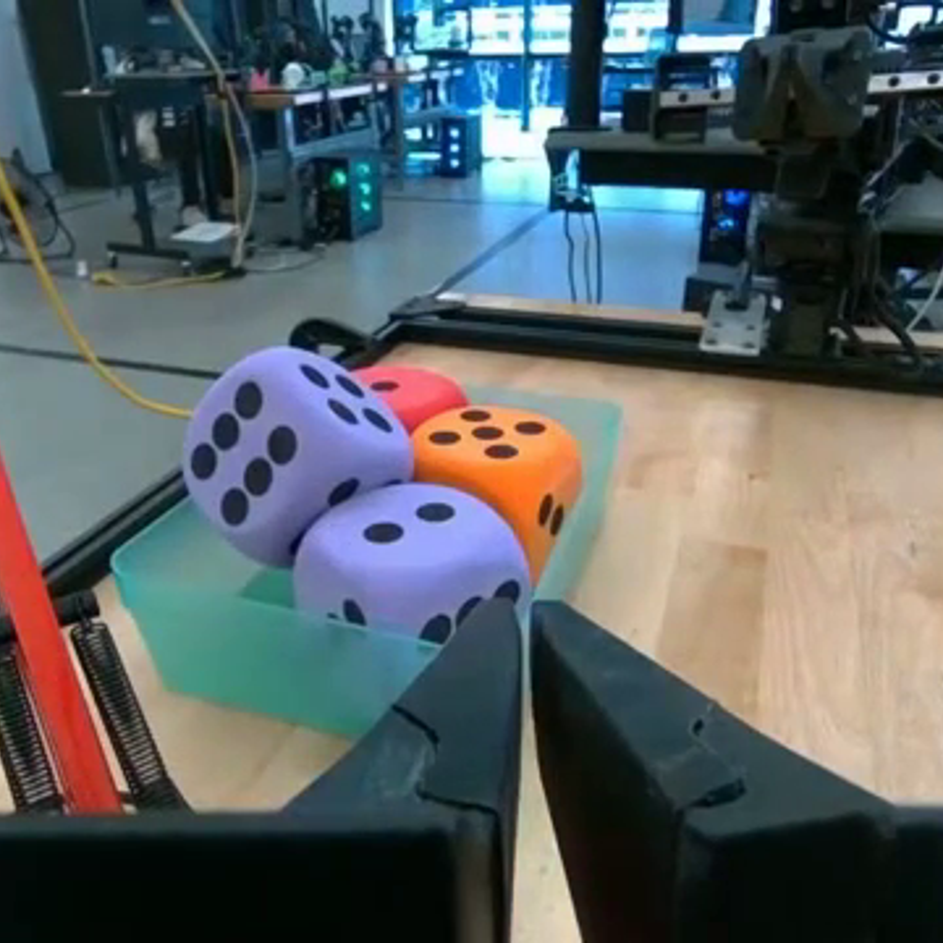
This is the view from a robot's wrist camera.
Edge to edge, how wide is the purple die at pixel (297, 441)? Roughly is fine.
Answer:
9 cm
